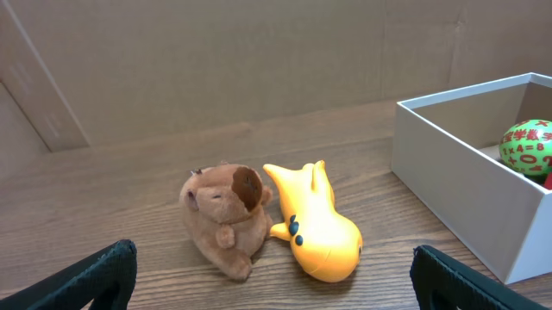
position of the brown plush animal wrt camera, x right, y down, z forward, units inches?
[-1.8, 1.3, 9.7]

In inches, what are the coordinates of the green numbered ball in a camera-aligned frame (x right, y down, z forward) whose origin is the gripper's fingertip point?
[11.1, -1.9, 8.5]

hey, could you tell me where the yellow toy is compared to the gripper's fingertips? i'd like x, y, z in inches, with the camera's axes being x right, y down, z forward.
[1.5, 1.2, 5.6]

